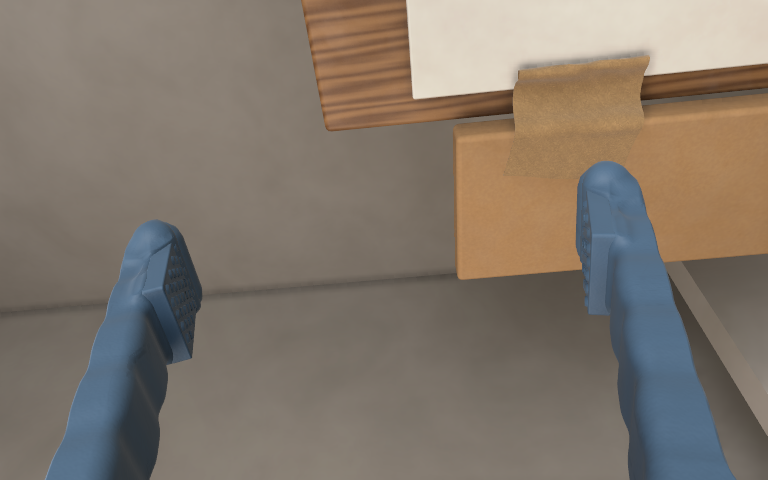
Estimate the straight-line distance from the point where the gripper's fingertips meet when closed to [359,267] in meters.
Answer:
1.73

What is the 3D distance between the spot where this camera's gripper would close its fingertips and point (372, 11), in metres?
0.51

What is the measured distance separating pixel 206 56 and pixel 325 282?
878 mm

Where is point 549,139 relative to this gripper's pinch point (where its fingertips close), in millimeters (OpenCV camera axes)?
(212, -126, 504)

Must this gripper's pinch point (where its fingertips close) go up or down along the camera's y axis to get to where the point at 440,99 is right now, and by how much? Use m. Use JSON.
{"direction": "up", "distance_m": 0.180}

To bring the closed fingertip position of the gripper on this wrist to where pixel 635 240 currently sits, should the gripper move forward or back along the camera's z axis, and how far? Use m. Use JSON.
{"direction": "back", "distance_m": 0.046}

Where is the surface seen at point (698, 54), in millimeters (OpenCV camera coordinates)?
(384, -226, 653)

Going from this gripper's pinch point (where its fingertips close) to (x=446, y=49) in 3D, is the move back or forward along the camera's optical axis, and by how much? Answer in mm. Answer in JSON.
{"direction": "forward", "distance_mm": 465}

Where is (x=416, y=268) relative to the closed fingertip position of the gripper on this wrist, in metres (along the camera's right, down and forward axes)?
(0.118, 0.104, 1.738)

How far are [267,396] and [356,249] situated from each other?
1.836ft

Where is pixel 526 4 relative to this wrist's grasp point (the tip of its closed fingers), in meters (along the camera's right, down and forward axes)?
(0.164, -0.266, 0.433)

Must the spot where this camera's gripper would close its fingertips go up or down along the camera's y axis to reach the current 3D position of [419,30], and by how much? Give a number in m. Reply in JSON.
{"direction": "up", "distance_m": 0.243}

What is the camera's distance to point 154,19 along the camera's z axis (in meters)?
1.33

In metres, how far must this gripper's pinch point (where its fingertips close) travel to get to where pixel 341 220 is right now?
1.59

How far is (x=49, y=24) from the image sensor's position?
133.5 cm

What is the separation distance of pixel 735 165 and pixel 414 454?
1.06 metres

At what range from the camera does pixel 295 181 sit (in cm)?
165.9

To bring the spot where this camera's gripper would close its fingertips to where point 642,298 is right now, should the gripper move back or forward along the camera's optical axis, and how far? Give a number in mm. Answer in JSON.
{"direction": "back", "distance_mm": 64}

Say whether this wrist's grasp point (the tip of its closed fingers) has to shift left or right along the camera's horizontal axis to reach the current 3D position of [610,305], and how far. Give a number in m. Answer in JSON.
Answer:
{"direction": "right", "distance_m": 0.060}

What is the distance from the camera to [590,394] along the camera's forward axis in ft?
4.98
